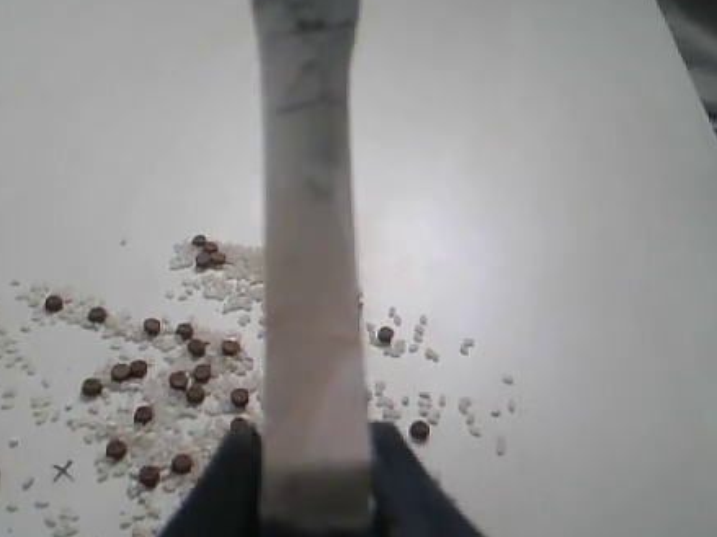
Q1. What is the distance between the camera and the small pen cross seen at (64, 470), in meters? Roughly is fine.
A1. 0.28

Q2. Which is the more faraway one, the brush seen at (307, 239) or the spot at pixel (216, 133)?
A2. spot at pixel (216, 133)

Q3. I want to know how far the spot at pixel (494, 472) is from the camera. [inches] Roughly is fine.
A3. 12

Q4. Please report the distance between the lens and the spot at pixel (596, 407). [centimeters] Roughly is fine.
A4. 35

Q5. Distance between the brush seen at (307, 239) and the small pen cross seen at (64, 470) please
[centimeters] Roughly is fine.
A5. 23

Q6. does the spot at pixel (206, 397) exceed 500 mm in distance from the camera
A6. No.

